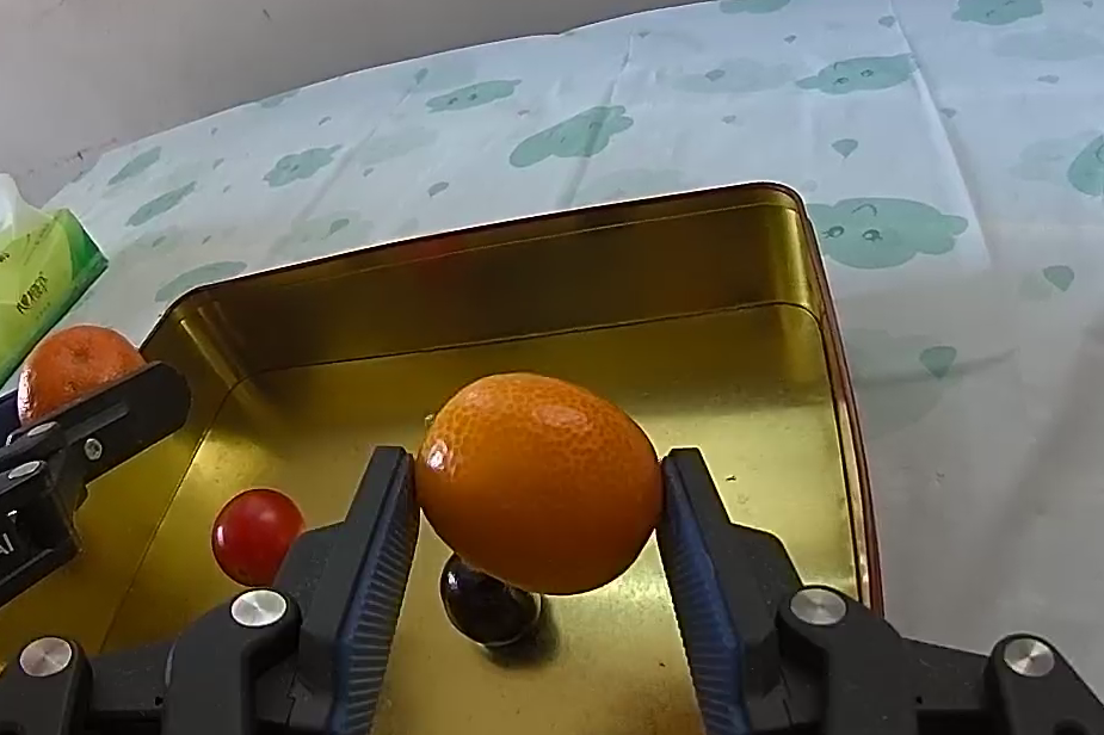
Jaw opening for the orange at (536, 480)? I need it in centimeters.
Around 3.8 cm, I'd say.

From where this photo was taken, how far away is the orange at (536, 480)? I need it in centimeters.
10.5 cm from the camera.

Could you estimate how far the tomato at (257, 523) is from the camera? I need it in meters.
Maybe 0.198 m.

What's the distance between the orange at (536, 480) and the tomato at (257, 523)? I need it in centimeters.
About 13.1 cm.

